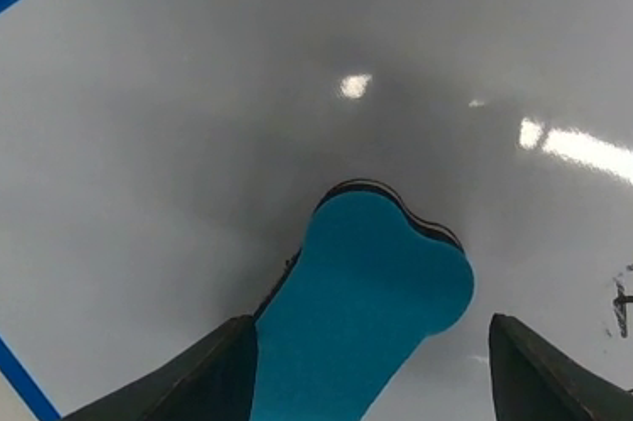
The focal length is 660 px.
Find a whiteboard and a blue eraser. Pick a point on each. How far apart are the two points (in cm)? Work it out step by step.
Whiteboard: pixel (564, 43), depth ≈ 15.4 cm
Blue eraser: pixel (379, 279), depth ≈ 14.5 cm
Gap across the image ≈ 7.0 cm
Depth gap = 15.4 − 14.5 = 0.9 cm
Straight-line distance = √(gap across the image² + depth gap²) = √(7.0² + 0.9²) = 7.1 cm
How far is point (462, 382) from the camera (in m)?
0.179
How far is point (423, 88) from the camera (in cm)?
15.8
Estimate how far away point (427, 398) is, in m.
0.181
